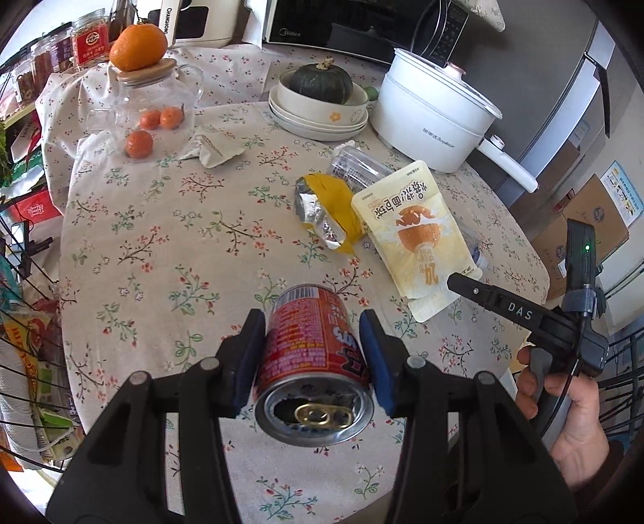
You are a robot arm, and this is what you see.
Check: the white electric pot at (435,117) nearer than 800 millimetres to camera? Format: JSON
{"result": true}

Looking at this photo, is the pouch at (414,238) or the green squash at (322,82) farther from where the picture was taken? Format: JSON
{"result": "green squash"}

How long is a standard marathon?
A marathon is about 42.2 kilometres, or 26.2 miles, long.

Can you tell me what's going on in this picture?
A black gripper reaches around a red drink can on a cluttered table, with food packets, bowls, a glass jug and a white pot nearby and a hand holding another black device at the right.

camera to the small torn paper packet at (211,146) distance pls
Give it in mm. Format: JSON
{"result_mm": 277}

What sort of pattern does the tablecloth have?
It has small sprigs of leaves and red flowers on a pale background.

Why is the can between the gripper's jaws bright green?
It's actually mostly red.

Please report the distance between the lens and the crumpled yellow foil wrapper at (326,212). Give it in mm. Format: JSON
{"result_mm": 231}

